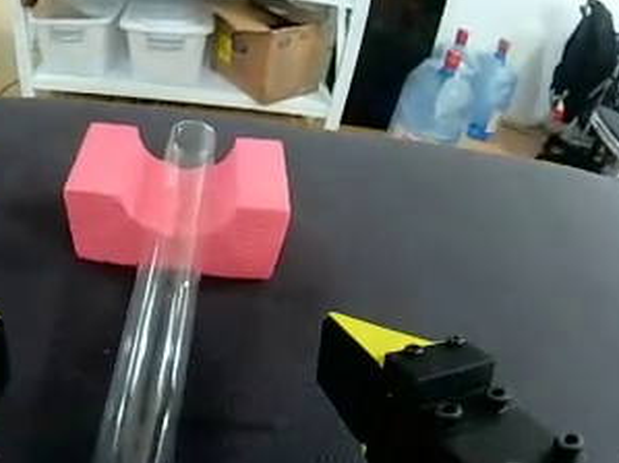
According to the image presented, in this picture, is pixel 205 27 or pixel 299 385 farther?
pixel 205 27

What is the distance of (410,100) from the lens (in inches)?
57.52

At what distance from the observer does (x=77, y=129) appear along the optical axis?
211 mm

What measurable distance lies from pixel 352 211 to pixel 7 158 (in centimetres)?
17.8

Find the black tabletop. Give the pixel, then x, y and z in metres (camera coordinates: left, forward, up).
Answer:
(537, 286), at (-0.128, 0.217, -0.033)

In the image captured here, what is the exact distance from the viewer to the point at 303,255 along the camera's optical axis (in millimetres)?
191

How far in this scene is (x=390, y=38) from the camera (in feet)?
4.993

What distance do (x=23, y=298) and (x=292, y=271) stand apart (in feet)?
0.351

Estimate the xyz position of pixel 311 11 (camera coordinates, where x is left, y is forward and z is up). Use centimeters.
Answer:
(-4.3, 143.4, 77.6)

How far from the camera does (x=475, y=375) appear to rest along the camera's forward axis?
0.268 ft

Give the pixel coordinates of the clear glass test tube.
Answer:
(170, 234)

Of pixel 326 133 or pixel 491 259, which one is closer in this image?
pixel 491 259

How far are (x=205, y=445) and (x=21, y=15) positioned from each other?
1.492m

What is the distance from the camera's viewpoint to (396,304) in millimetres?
185

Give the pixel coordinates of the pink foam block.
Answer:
[243,213]

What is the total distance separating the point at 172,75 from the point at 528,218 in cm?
136.1

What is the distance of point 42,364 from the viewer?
0.122m

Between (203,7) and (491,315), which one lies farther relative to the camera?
(203,7)

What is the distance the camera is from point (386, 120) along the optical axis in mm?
1784

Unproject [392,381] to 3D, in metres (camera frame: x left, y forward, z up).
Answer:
(-0.018, 0.084, -0.030)
